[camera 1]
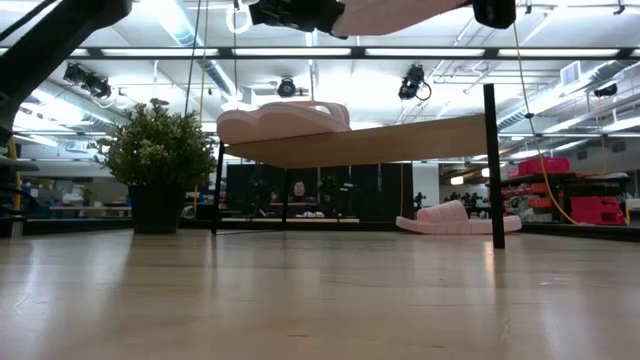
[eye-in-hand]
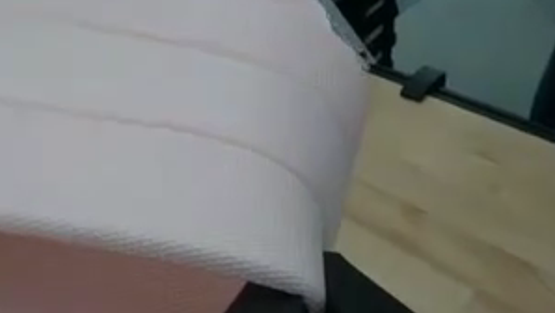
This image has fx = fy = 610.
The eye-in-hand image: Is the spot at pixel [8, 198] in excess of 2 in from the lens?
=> Yep.
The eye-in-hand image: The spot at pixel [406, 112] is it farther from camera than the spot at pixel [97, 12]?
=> Yep.
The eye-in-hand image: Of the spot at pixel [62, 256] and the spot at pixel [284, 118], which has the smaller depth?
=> The spot at pixel [284, 118].
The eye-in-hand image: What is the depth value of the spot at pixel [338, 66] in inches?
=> 5.3 in.
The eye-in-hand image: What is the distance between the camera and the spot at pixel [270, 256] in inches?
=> 3.6 in.
